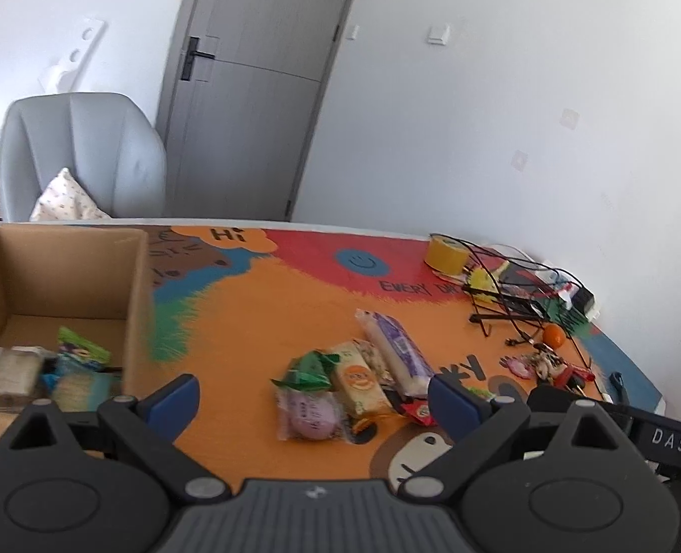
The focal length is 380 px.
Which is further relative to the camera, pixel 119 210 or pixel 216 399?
pixel 119 210

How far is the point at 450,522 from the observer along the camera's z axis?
0.05 m

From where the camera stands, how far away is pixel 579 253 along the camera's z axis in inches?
31.86

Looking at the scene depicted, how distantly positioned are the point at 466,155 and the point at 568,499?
121.5 cm

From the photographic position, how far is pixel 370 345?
0.39m

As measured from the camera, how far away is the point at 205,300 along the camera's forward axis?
407 mm

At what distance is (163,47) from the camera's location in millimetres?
1421

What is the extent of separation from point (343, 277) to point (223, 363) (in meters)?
0.26

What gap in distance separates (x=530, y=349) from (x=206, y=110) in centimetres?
181.7

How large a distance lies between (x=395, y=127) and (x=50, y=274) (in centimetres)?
139.5

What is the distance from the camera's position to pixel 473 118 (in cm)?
108.9

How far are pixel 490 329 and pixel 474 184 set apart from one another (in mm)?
711

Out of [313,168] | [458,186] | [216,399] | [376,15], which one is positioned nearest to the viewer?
[216,399]

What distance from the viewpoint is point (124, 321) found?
0.32 m

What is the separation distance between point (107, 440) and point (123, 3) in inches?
78.23

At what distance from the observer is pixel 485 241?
3.526 feet

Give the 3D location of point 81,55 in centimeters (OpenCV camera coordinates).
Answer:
(-116.5, -104.4, 119.0)

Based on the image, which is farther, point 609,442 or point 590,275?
point 590,275

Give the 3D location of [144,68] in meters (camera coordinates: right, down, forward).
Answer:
(-0.929, -1.029, 1.437)

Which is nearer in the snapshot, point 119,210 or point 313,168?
point 119,210

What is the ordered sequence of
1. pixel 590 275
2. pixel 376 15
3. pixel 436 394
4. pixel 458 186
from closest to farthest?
pixel 436 394, pixel 590 275, pixel 458 186, pixel 376 15

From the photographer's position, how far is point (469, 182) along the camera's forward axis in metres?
1.12

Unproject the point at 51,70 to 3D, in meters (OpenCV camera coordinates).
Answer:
(-1.303, -0.977, 1.138)
